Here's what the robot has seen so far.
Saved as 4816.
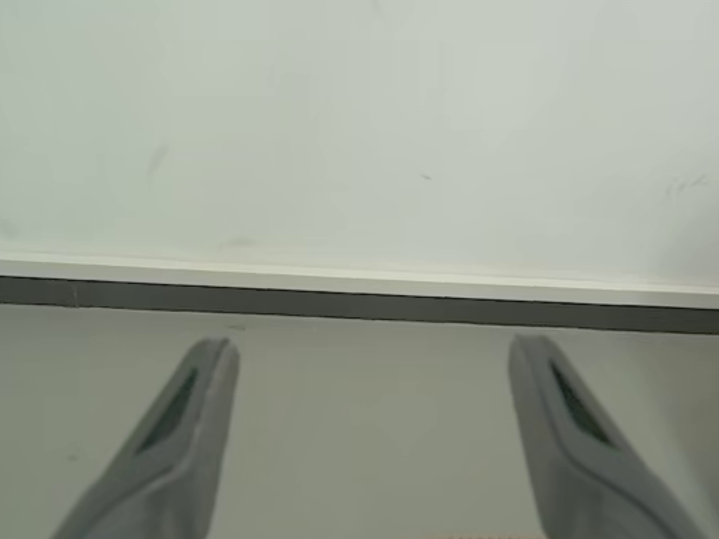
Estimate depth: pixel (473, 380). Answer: Depth: 78.5 cm.
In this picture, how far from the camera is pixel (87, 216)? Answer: Looks like 74.5 cm.
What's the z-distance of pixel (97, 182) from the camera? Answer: Approximately 72.1 cm.
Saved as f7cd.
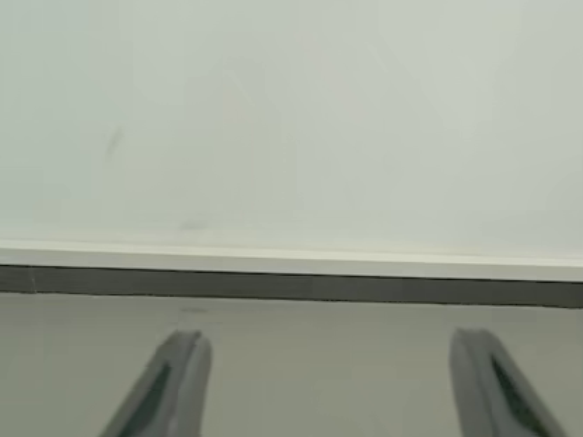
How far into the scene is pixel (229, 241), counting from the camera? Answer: Pixel (229, 241) sits about 79.3 cm away.
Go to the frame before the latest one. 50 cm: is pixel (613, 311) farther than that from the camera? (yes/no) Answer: Yes.
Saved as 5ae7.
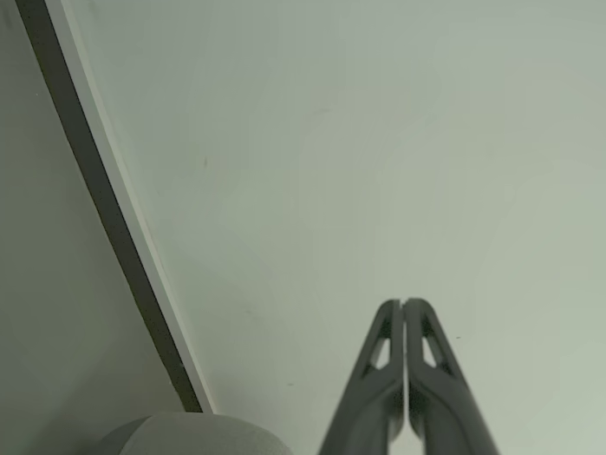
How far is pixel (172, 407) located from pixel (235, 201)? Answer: Roughly 52.8 cm in a straight line.
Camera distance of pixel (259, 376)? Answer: Looks like 90.5 cm.
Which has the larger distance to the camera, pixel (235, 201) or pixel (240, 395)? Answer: Pixel (240, 395) is farther.
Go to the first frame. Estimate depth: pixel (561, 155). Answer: It's about 73.8 cm away.
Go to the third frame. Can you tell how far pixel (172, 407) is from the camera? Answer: Pixel (172, 407) sits about 95.8 cm away.
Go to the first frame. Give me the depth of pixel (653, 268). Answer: It's 83.8 cm away.
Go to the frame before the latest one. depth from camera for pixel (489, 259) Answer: About 82.2 cm.
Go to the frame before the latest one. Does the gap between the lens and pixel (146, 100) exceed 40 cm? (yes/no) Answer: Yes.
